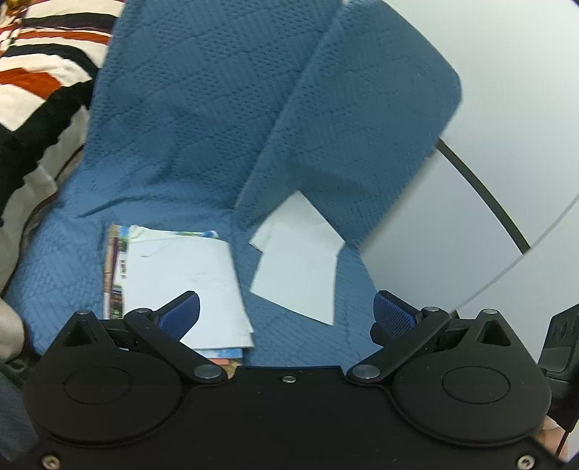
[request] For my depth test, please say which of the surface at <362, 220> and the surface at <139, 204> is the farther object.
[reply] the surface at <362, 220>
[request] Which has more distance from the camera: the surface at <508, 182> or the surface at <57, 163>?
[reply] the surface at <508, 182>
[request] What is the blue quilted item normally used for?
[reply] Covering a bed
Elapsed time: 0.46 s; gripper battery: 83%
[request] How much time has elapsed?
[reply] The elapsed time is 0.46 s.
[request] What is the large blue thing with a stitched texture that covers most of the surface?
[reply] A quilted bed cover
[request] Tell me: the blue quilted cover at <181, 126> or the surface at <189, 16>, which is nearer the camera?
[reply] the surface at <189, 16>
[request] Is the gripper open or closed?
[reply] The gripper is open.
